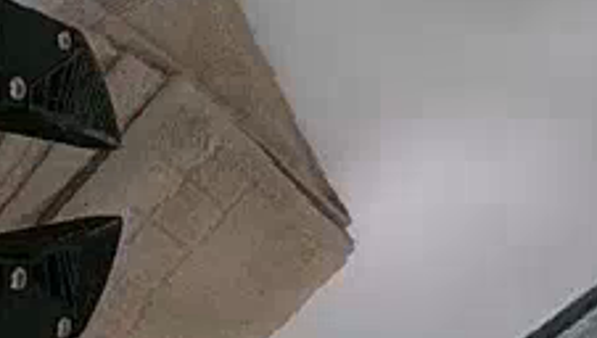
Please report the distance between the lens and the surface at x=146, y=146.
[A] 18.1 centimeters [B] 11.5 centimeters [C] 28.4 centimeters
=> [C] 28.4 centimeters
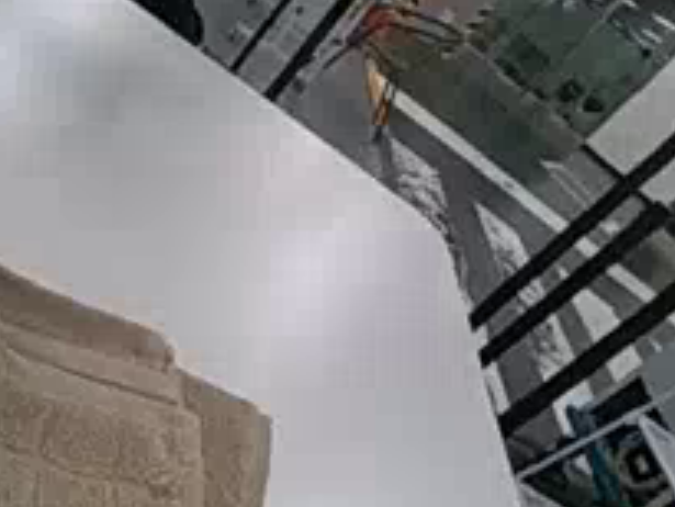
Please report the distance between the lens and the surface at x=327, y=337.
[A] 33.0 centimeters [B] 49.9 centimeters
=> [B] 49.9 centimeters
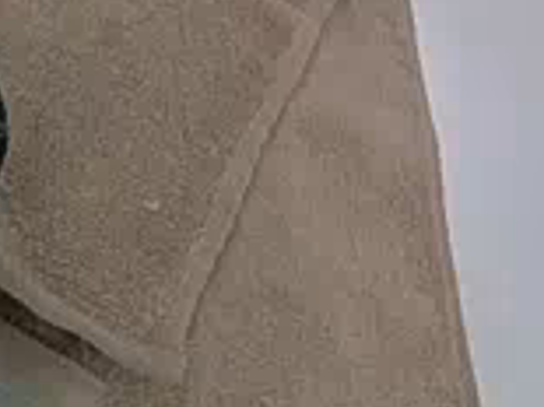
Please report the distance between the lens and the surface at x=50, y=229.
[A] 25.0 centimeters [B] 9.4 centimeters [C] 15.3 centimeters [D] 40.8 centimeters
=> [A] 25.0 centimeters
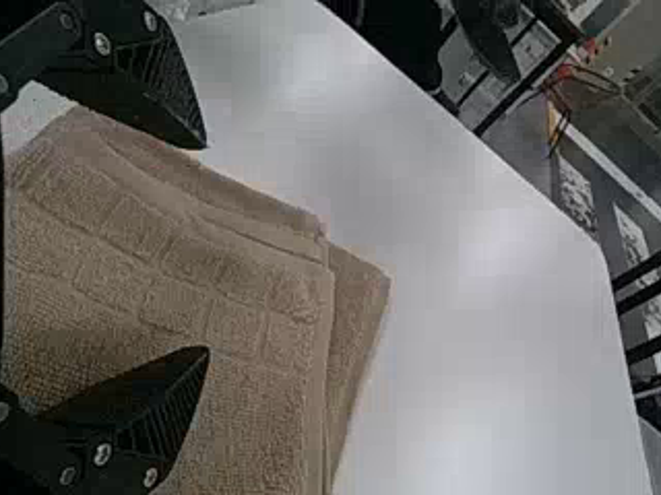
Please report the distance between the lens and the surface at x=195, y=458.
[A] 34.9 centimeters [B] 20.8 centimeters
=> [B] 20.8 centimeters
